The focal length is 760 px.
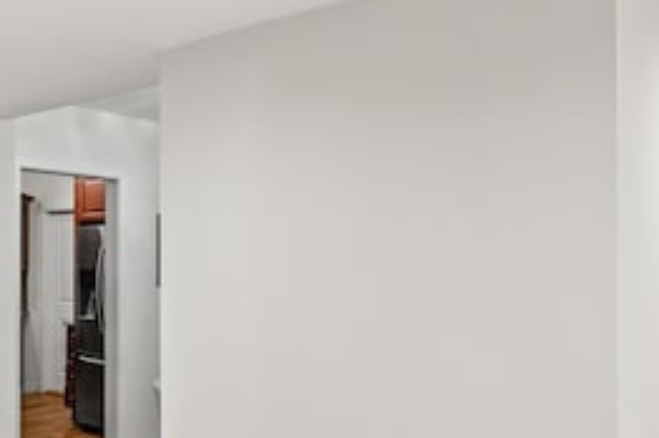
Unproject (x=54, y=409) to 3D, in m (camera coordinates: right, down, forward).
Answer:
(-2.65, 1.83, 7.06)

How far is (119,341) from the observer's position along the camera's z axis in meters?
5.59

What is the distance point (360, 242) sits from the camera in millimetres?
2094

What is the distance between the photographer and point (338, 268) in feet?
7.02

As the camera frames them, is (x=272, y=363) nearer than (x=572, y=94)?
No

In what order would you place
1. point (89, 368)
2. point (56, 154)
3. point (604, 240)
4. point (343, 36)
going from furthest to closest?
1. point (89, 368)
2. point (56, 154)
3. point (343, 36)
4. point (604, 240)

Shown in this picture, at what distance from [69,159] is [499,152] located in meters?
3.81

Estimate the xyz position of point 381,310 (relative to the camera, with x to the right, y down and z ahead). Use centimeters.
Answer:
(13, 25, 204)

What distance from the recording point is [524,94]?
1835 mm

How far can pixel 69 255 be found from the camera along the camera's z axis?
767 centimetres

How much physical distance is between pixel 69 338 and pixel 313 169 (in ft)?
18.5

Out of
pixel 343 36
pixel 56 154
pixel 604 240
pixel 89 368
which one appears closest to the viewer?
pixel 604 240

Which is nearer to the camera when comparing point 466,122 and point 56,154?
point 466,122

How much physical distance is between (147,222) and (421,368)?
415 cm

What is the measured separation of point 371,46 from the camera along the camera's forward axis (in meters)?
2.10

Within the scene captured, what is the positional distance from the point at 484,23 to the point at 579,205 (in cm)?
50

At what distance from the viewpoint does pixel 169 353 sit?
2.55 meters

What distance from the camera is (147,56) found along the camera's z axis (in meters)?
2.69

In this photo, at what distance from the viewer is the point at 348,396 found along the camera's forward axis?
2.09 m

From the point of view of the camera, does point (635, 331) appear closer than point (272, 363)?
Yes

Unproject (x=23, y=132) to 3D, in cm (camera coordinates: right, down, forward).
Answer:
(-192, -53, 471)

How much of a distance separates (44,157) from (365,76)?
3.34 metres

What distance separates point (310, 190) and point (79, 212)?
174 inches
